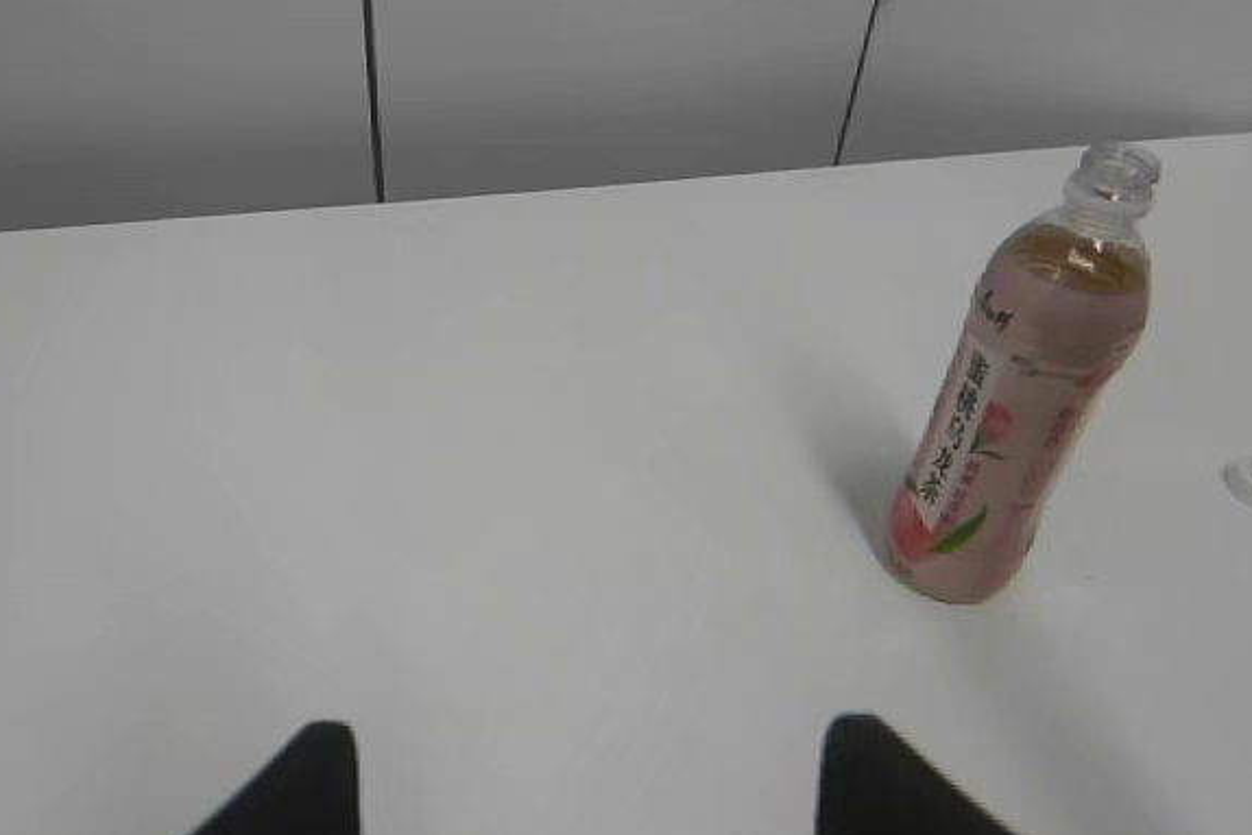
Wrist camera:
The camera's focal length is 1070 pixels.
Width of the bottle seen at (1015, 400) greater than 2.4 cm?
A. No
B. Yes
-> B.
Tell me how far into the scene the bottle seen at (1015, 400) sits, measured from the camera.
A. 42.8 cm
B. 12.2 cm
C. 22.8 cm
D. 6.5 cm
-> A.
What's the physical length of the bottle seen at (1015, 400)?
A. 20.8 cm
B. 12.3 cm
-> A.
